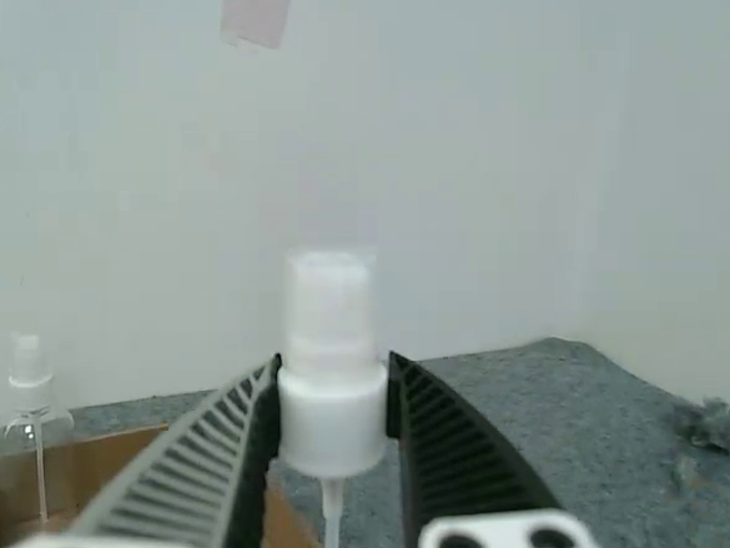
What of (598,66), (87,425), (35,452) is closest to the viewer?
(35,452)

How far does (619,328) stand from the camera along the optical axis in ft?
2.495

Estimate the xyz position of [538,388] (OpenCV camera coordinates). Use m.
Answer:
(0.206, 0.137, 0.674)

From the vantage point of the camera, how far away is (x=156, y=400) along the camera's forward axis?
0.528 meters

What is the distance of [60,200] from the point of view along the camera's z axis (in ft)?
1.438

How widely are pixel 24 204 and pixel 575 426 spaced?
21.88 inches

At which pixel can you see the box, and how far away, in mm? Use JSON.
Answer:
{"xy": [97, 451], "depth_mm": 372}

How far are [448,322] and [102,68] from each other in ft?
1.559

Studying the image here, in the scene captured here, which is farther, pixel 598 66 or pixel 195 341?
pixel 598 66

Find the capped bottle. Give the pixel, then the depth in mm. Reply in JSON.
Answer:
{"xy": [28, 408], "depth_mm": 309}

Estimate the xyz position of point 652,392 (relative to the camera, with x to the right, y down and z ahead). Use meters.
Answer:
(0.359, 0.148, 0.713)

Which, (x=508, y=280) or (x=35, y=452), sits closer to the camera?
(x=35, y=452)

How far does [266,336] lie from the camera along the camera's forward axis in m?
0.578

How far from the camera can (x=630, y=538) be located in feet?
1.447

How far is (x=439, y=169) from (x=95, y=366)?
401 mm

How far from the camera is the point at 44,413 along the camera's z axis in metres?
0.317

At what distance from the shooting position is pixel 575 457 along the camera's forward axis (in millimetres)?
541

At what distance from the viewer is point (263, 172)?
52.1 cm

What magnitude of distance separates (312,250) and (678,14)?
50.4 cm
